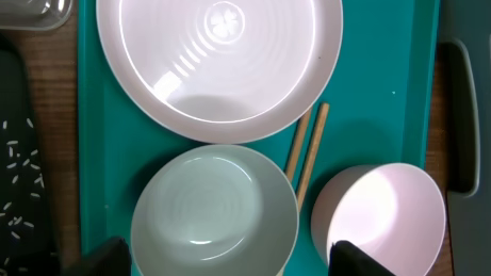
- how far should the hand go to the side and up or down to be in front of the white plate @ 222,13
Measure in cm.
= 0.7 to the left / 3.7 up
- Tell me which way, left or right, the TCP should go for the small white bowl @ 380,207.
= right
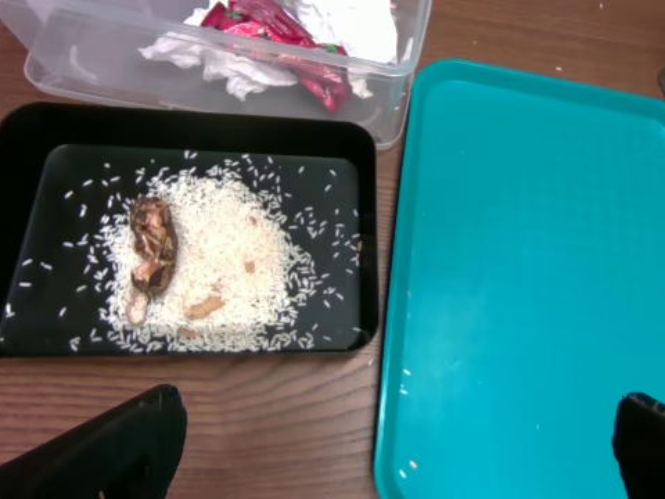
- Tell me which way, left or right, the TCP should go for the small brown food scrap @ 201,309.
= left
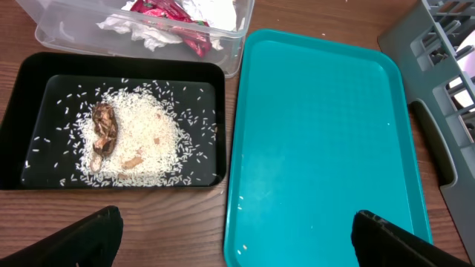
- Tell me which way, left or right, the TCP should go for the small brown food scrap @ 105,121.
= left
